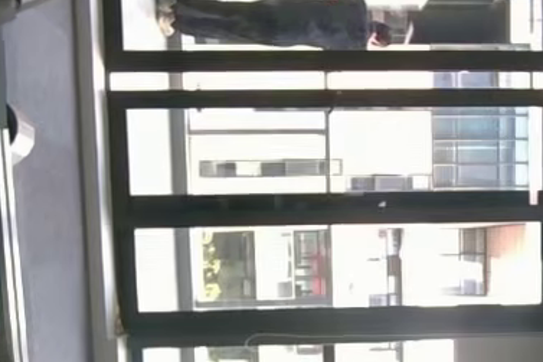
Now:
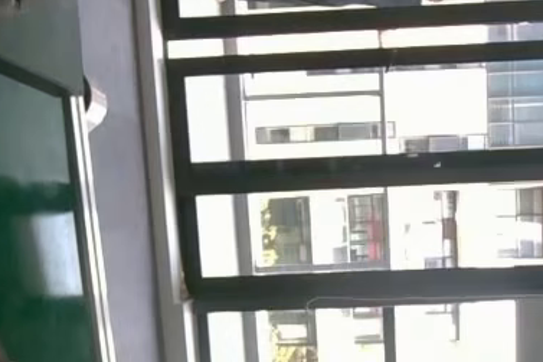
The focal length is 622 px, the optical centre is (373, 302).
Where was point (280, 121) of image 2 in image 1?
[225, 156]
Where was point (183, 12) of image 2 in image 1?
[128, 45]
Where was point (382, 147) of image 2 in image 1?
[326, 185]
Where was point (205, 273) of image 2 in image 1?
[142, 307]
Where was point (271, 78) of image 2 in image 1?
[217, 113]
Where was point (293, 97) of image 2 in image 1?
[238, 133]
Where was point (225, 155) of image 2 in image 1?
[167, 188]
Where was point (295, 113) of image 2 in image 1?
[241, 148]
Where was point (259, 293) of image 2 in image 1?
[199, 329]
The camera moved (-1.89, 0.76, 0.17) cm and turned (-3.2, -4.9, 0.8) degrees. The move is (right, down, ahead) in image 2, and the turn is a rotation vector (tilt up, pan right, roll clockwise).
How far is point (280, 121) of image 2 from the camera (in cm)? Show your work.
In image 1: (225, 156)
Lens distortion: small
Without the rotation = (225, 156) rotated by (3.2, 4.9, -0.8) degrees = (276, 123)
Parallax in x = 276 − 280 = -4 px, too small to triangulate
Depth by eye ≈ 255.4 cm
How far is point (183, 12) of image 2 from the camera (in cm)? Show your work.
In image 1: (128, 45)
Lens distortion: small
Without the rotation = (128, 45) rotated by (3.2, 4.9, -0.8) degrees = (179, 15)
Parallax in x = 179 − 183 = -4 px, too small to triangulate
Depth by eye ≈ 248.9 cm
